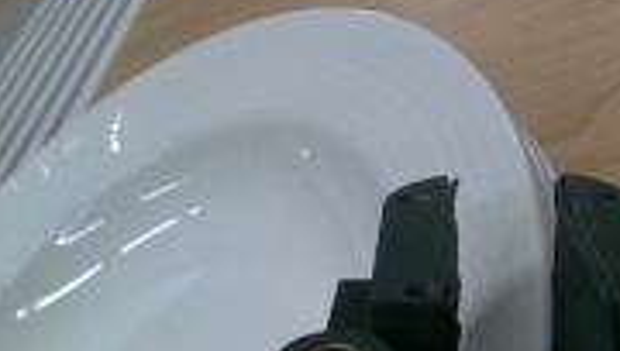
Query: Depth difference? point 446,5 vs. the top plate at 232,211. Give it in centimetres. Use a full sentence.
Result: The depth of point 446,5 minus the depth of the top plate at 232,211 comes out to 6.2 centimeters.
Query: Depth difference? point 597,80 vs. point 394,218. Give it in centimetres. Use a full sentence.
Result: The depth of point 597,80 minus the depth of point 394,218 comes out to 10.9 centimeters.
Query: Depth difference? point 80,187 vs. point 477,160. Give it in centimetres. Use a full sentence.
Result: The depth of point 80,187 minus the depth of point 477,160 comes out to 11.5 centimeters.
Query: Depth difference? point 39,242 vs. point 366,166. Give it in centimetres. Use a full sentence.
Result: The depth of point 39,242 minus the depth of point 366,166 comes out to 7.5 centimeters.
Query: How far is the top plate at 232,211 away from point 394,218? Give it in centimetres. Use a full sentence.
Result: Measured in 3D, the distance from the top plate at 232,211 to point 394,218 is 12.0 centimeters.
